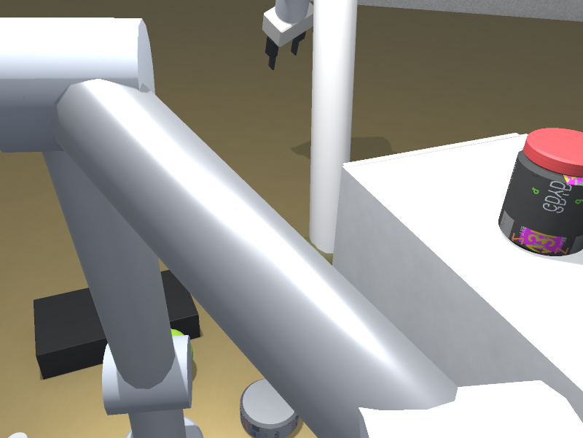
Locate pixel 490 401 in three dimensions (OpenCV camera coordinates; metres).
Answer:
(0.084, 0.077, 0.227)

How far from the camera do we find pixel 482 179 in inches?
25.99

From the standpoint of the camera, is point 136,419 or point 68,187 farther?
point 136,419

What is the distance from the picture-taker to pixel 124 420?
29.80 inches

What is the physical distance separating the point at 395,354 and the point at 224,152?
1.280 m

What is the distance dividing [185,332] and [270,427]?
233mm

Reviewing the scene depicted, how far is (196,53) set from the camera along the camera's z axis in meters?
2.216

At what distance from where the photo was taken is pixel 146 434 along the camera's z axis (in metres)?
0.623

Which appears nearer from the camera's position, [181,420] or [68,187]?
[68,187]

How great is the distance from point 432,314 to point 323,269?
331mm

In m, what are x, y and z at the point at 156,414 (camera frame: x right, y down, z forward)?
(-0.152, 0.220, 0.604)

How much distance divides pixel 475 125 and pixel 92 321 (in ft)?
4.311

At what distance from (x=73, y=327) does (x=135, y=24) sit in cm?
63.5

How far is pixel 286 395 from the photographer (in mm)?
248

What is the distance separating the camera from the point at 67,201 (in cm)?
37.6

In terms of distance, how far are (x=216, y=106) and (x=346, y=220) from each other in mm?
1160

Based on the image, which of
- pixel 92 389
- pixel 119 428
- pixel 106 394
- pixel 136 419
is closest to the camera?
pixel 106 394

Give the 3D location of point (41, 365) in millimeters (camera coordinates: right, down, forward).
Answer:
(-370, 217, 795)

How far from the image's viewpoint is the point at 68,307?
867 mm

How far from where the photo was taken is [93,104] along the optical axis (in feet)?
0.969

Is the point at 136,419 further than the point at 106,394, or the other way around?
the point at 136,419

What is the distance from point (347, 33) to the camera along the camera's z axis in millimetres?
696

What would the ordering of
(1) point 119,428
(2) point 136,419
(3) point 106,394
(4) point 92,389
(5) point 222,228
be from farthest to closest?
(4) point 92,389 → (1) point 119,428 → (2) point 136,419 → (3) point 106,394 → (5) point 222,228
